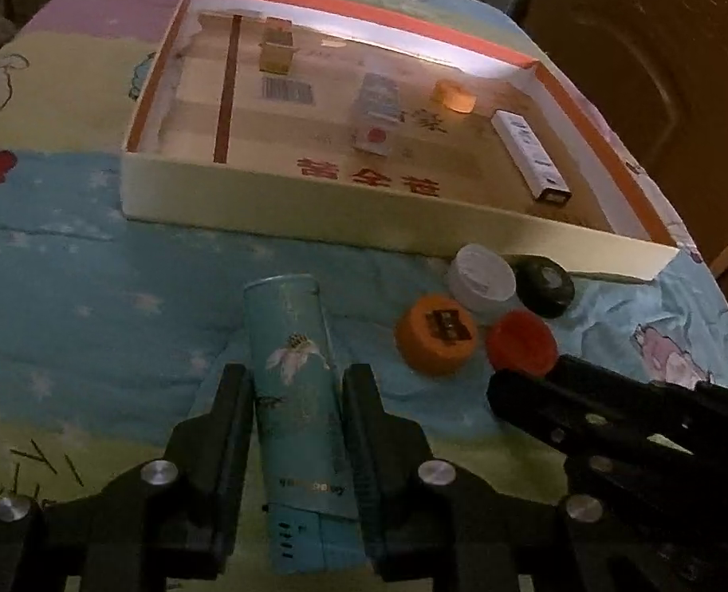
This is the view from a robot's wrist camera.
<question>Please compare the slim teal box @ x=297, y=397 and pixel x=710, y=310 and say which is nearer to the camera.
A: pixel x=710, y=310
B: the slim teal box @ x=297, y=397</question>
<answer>B</answer>
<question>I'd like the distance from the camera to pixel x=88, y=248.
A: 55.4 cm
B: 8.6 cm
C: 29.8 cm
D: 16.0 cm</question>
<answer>D</answer>
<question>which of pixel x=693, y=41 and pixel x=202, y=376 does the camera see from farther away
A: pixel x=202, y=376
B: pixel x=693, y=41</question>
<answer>B</answer>
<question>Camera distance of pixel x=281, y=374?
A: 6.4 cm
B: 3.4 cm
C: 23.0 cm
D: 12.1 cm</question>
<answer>D</answer>
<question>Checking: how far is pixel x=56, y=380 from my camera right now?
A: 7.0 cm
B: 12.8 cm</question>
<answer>B</answer>
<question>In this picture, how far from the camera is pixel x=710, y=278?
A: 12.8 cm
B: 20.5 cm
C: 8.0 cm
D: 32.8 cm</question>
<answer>D</answer>
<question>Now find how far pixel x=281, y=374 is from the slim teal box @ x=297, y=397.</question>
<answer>0.7 cm</answer>
